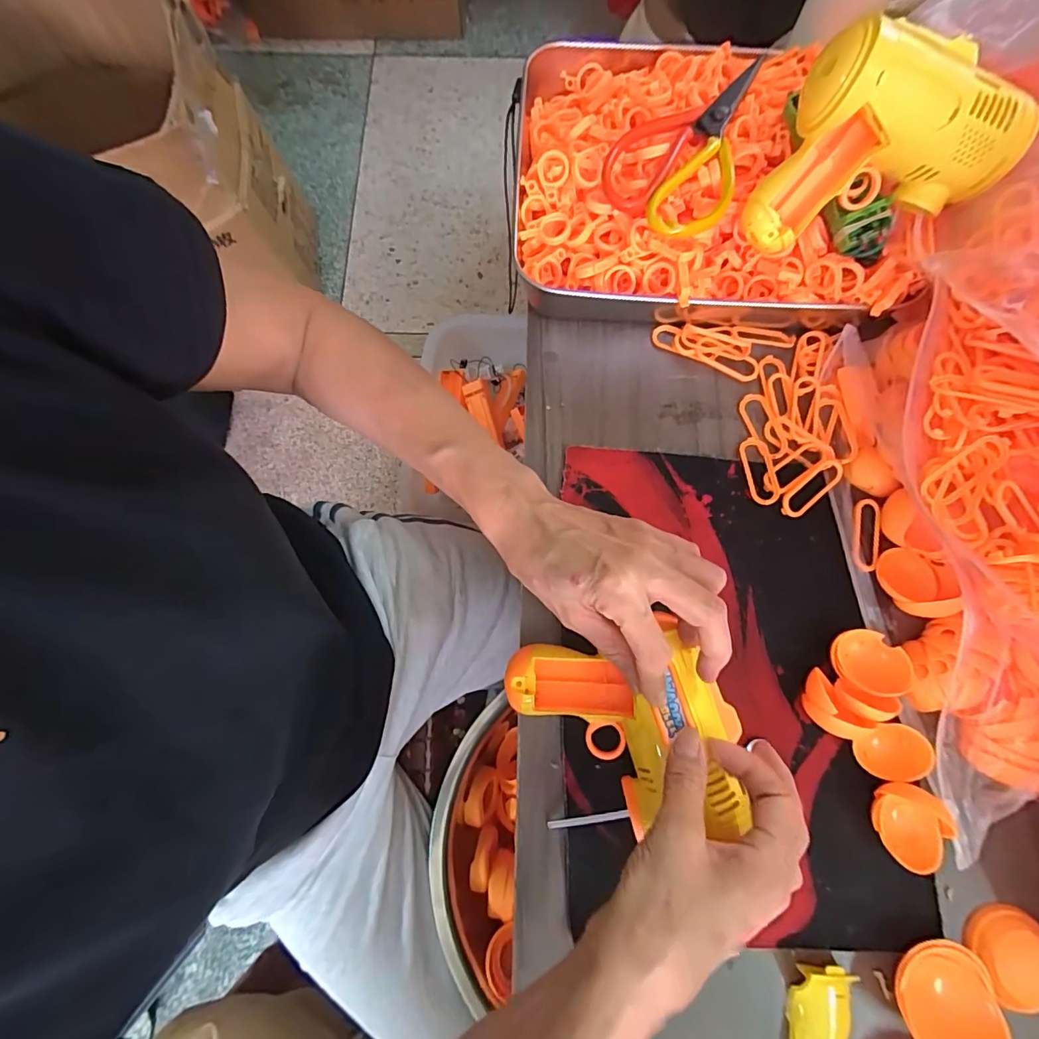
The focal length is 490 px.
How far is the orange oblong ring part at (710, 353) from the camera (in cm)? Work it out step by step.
Opposite edges: (652, 330), (757, 375)
Physical span across the line of sight ≈ 9.3 cm
Apparent span = sqrt((757 - 652)^2 + (375 - 330)^2) = 114 px
Depth = focal length * physical span / apparent span = 490 * 9.3 / 114 = 40.0 cm
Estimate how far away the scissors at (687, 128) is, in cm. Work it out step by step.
Opposite edges: (611, 204), (767, 55)
Physical span across the line of sight ≈ 15.6 cm
Apparent span = sqrt((767 - 611)^2 + (204 - 55)^2) = 216 px
Depth = focal length * physical span / apparent span = 490 * 15.6 / 216 = 35.4 cm
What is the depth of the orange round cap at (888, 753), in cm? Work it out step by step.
Opposite edges: (853, 752), (934, 752)
Physical span across the line of sight ≈ 5.3 cm
Apparent span = 934 - 853 = 81 px
Depth = focal length * physical span / apparent span = 490 * 5.3 / 81 = 32.1 cm
